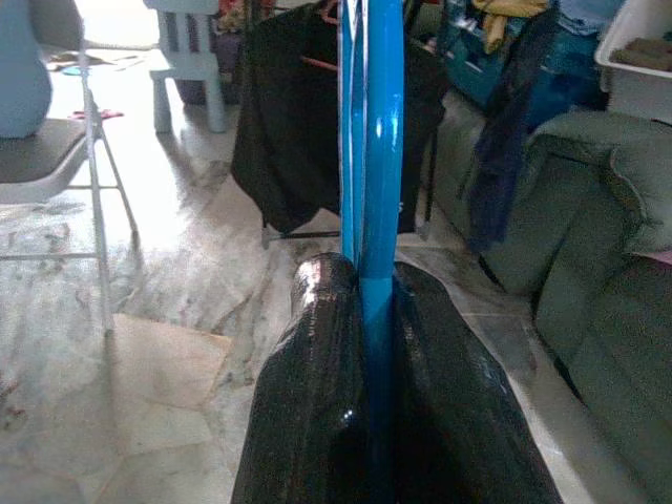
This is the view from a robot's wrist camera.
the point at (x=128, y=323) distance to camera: 0.982 m
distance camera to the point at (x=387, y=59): 0.075 m
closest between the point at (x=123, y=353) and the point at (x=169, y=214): The point at (x=123, y=353)
